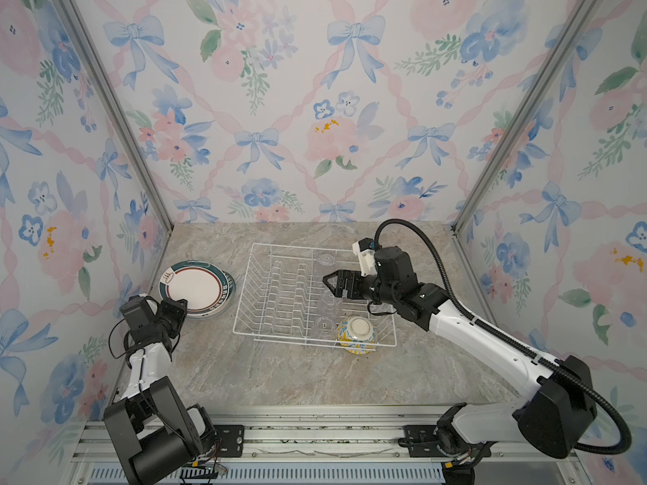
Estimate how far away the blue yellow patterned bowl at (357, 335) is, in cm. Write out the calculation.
Endpoints: (357, 315), (357, 355)
True size ≈ 11.3 cm
Size in the image = 355 - 315 = 40 px
Focal length ≈ 300 px
Depth = focal length · true size / size in the image = 300 · 11.3 / 40 = 84.8 cm
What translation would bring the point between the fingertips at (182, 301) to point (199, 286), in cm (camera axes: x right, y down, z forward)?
2.6, -3.9, 6.8
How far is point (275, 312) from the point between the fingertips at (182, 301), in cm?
28.3
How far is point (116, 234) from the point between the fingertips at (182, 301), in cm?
29.9
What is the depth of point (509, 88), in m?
0.85
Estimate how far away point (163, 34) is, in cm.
76.0
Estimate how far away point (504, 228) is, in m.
1.00
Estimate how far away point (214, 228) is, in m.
1.23
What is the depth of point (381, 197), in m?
1.16
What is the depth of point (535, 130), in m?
0.86
